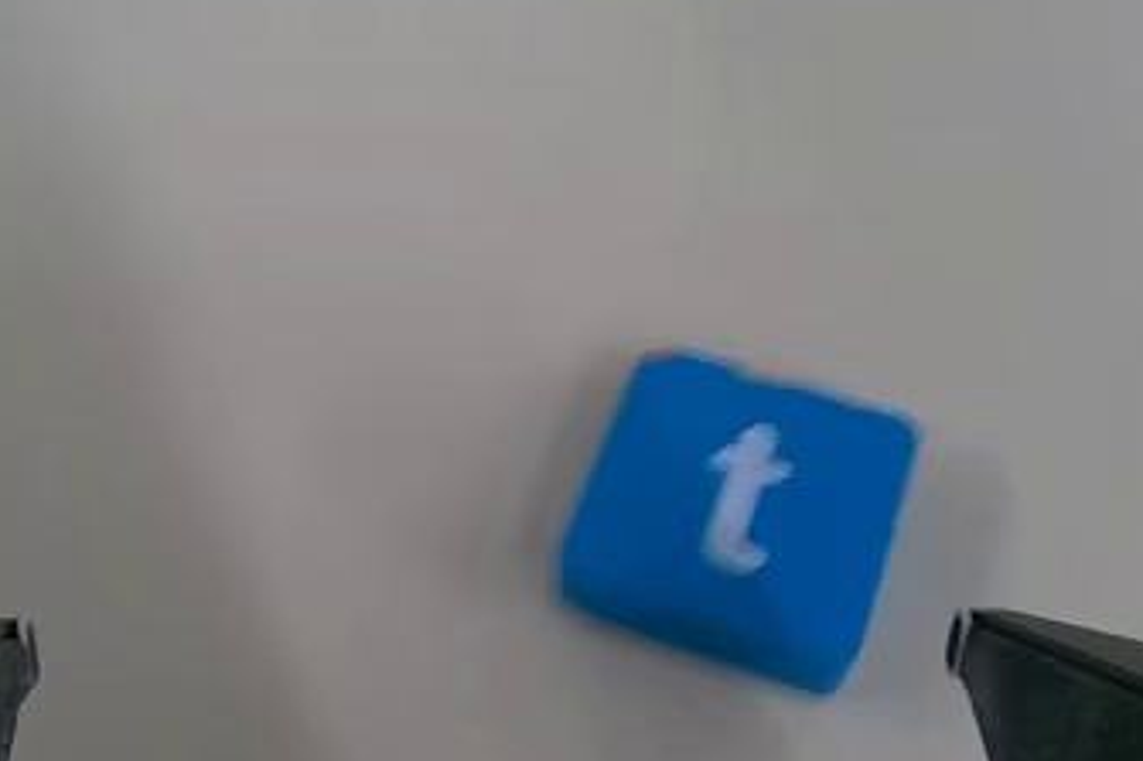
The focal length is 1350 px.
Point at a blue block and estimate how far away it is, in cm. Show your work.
Pixel: (731, 537)
Edges: (596, 466), (884, 562)
Size in the image = √((884 − 596)² + (562 − 466)²) = 304 px
True size ≈ 3.1 cm
Depth = focal length × true size ÷ size in the image = 1350 × 3.1 ÷ 304 = 13.8 cm
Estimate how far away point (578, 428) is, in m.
0.159
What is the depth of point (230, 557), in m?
0.155
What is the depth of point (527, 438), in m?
0.159
